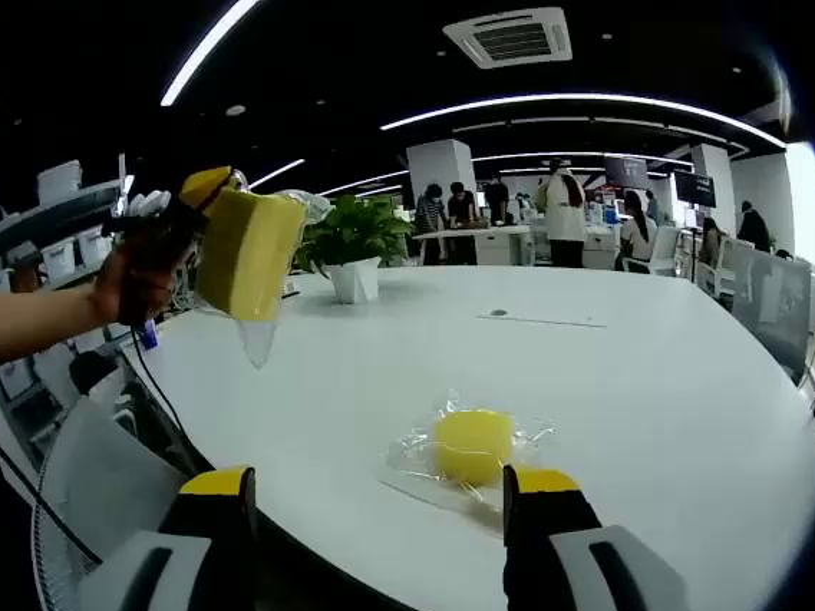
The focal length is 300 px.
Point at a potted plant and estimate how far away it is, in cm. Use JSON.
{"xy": [359, 234], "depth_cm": 83.2}
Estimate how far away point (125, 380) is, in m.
0.91
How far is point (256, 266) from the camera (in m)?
0.18
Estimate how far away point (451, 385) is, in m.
0.42
